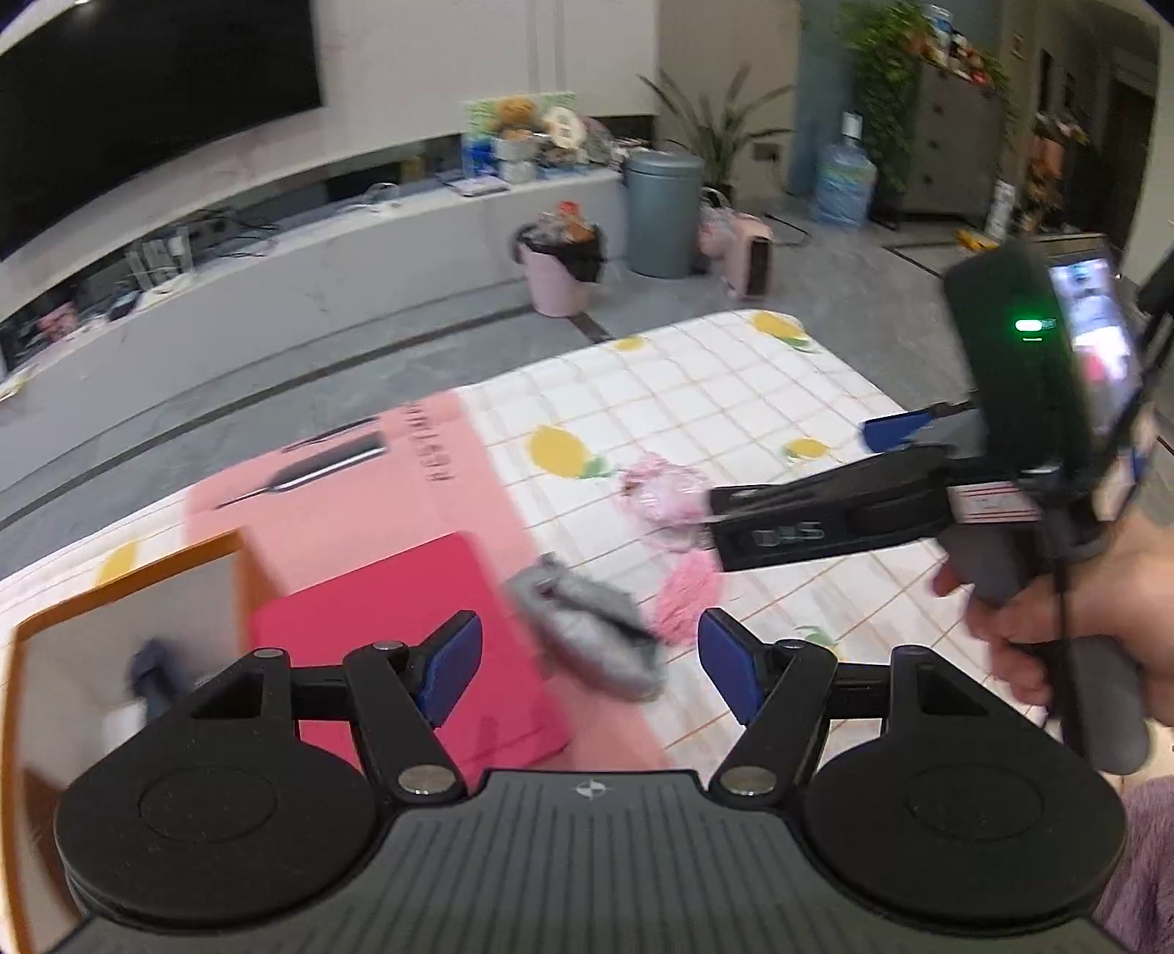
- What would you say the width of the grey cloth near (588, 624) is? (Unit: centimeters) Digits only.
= 5.6
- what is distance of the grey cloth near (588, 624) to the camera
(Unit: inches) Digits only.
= 12.2
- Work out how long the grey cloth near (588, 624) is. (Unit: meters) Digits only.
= 0.109
